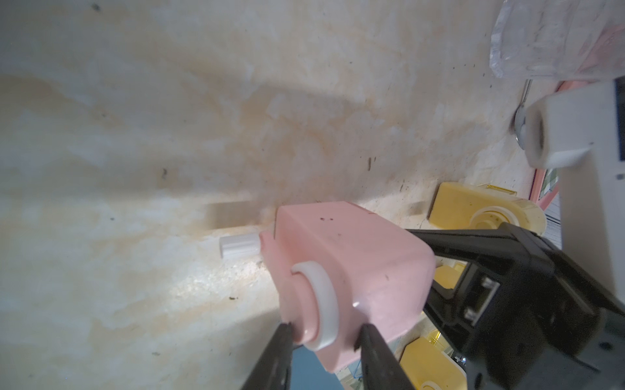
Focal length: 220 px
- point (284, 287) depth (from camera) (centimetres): 9.4
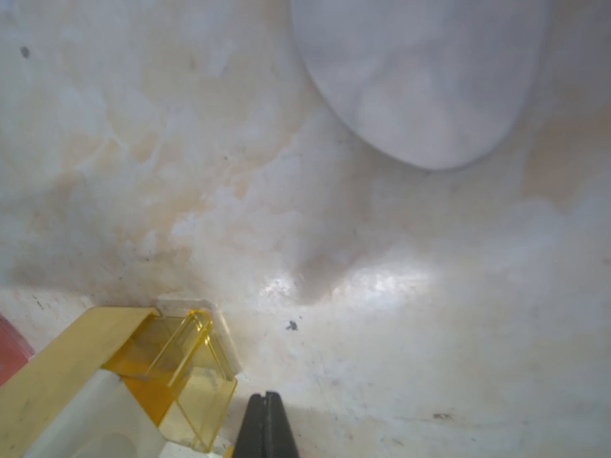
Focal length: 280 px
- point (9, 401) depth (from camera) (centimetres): 9.5
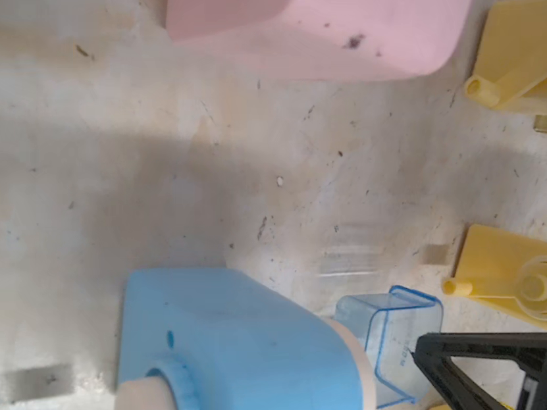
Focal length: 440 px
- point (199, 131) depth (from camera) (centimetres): 17.4
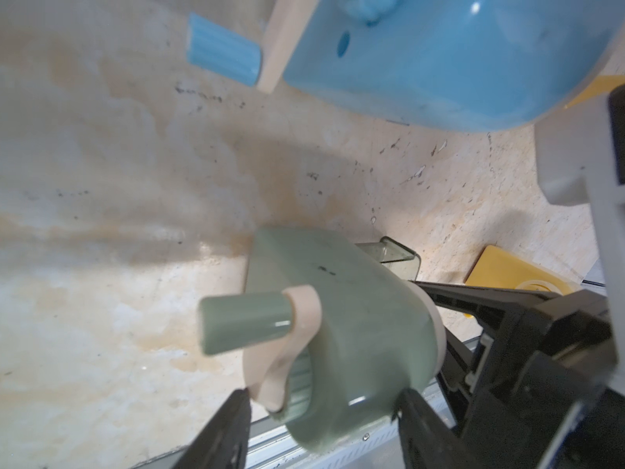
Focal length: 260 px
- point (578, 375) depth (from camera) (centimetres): 7.5
